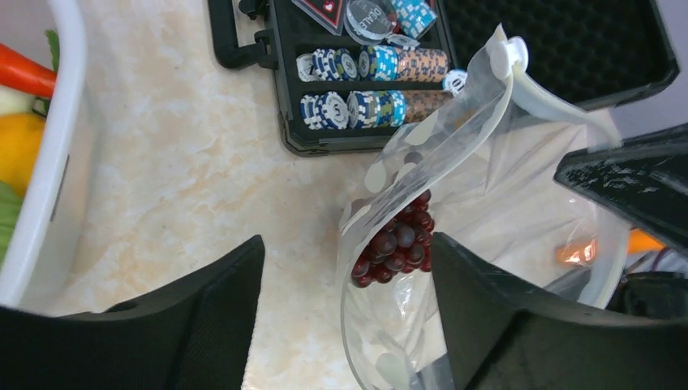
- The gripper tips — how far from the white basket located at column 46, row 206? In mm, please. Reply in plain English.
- The white basket is located 166 millimetres from the end effector's fingertips.
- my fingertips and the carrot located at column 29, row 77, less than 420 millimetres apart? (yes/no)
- Yes
